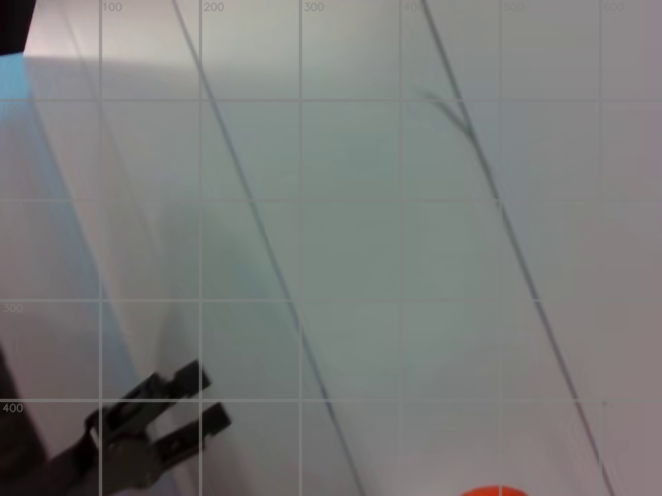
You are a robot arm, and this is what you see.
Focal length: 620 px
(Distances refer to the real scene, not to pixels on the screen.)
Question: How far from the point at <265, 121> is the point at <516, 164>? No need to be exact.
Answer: 24 centimetres

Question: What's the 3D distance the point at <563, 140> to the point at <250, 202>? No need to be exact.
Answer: 31 centimetres

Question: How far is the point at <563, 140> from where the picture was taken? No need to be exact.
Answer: 37 centimetres

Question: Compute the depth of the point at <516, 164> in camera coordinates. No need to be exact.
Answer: 40 centimetres

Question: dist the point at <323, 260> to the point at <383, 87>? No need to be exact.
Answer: 16 centimetres

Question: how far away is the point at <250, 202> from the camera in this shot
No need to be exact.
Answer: 59 centimetres

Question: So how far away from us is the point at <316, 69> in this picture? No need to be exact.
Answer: 49 centimetres

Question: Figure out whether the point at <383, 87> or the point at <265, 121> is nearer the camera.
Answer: the point at <383, 87>

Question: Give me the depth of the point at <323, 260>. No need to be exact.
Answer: 54 centimetres

